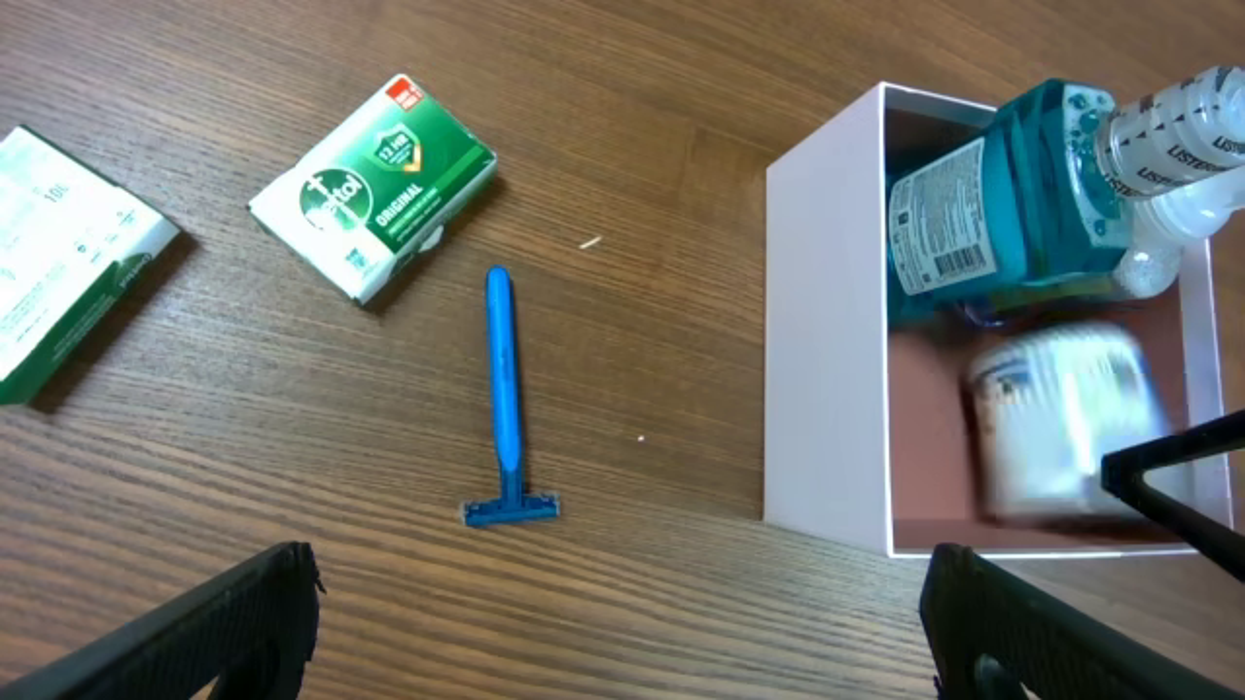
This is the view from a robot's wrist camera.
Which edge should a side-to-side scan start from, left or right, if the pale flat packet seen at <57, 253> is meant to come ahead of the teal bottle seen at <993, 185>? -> Left
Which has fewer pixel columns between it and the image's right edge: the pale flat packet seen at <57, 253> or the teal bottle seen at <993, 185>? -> The teal bottle
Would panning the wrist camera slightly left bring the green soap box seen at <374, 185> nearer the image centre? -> Yes
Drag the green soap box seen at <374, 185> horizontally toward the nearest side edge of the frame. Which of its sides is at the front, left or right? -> Left
